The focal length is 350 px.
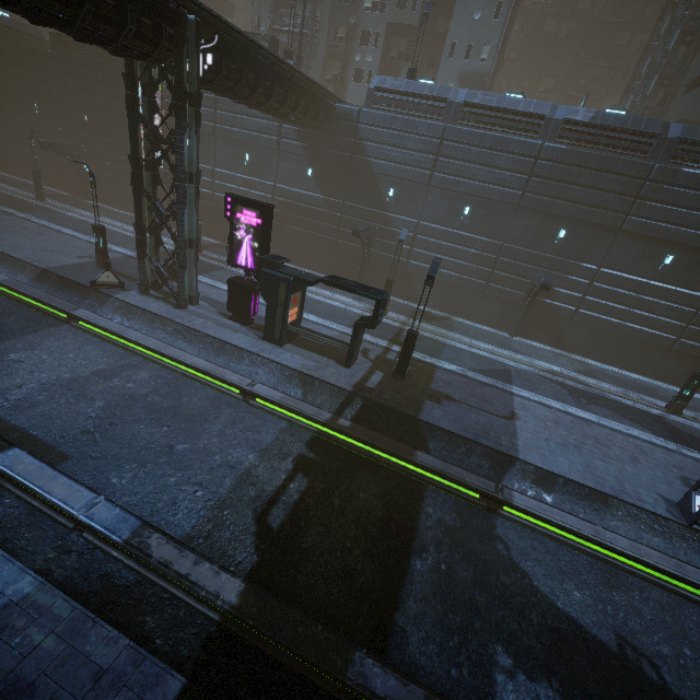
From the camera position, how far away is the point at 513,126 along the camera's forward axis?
70.8ft

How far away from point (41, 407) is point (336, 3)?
43.0m

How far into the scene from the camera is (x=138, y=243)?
690 inches

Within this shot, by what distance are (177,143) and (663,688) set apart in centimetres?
2321

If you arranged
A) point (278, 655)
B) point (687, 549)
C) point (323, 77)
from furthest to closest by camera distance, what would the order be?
point (323, 77)
point (687, 549)
point (278, 655)

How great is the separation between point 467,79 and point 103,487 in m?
40.9

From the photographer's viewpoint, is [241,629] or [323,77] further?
[323,77]

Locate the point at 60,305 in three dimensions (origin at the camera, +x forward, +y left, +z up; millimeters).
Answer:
(16750, 13845, 2120)

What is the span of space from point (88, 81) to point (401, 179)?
29747mm

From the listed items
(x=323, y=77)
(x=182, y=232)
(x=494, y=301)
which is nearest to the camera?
(x=182, y=232)

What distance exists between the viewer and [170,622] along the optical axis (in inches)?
287

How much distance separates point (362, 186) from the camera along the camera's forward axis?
25.8 metres

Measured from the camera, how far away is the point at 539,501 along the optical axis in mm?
11875

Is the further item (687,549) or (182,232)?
(182,232)

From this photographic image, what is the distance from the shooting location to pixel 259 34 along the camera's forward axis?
89.4 feet

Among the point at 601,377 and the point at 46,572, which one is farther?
the point at 601,377

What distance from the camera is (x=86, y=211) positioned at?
104ft

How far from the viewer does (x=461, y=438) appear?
13.7 metres

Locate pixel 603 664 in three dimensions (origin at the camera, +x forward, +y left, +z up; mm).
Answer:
(8508, -6155, -7644)

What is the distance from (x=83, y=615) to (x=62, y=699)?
3.93 ft

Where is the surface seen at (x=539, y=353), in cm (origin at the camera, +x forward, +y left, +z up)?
(2339, -1268, -26)

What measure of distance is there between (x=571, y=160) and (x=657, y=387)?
1526 cm

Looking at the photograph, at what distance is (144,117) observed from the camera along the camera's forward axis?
49.2 ft
